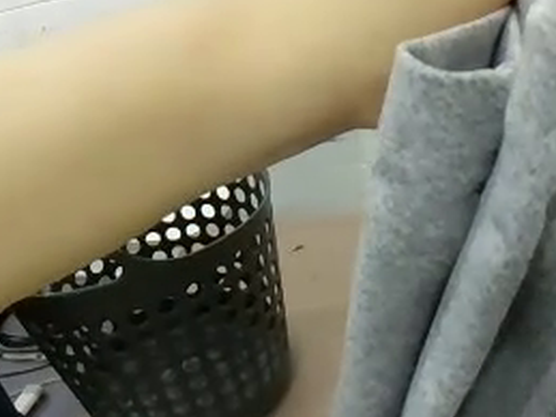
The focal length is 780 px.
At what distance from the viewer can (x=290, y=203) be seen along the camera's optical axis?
2227 millimetres

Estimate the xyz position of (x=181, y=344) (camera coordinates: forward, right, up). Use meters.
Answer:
(0.564, -0.071, -0.101)

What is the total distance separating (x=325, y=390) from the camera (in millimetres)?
681

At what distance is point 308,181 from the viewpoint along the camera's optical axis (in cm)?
217.6

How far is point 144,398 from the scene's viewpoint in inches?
23.37

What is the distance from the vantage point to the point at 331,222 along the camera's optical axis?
920 millimetres

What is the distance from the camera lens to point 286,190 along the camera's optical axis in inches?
87.03

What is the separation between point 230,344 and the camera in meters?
0.59

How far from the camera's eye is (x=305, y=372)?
2.323 ft

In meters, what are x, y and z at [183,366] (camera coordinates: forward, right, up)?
(0.576, -0.071, -0.119)

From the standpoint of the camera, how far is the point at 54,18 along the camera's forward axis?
2.11 meters
